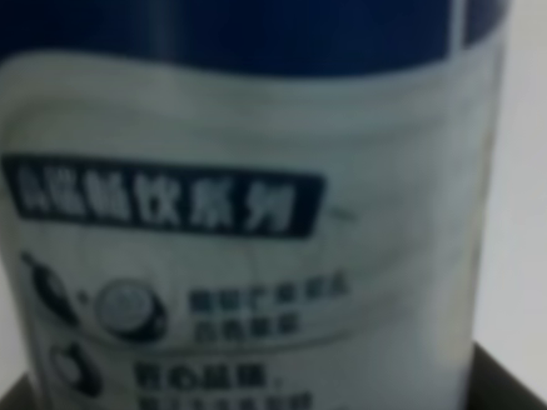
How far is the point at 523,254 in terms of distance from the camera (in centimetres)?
29.7

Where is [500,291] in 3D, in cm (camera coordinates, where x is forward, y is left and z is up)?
(29.4, -8.7, -3.3)

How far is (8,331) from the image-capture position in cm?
29.7

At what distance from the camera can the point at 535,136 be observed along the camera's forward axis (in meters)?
0.306

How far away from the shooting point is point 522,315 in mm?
292

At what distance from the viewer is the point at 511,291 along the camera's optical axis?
0.965ft

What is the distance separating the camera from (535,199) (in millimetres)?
301

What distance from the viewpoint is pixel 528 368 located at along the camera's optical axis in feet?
0.946

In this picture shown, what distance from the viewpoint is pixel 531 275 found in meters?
0.295

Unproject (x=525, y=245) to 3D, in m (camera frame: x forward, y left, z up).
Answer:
(0.297, -0.098, -0.016)

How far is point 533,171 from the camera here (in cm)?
30.3
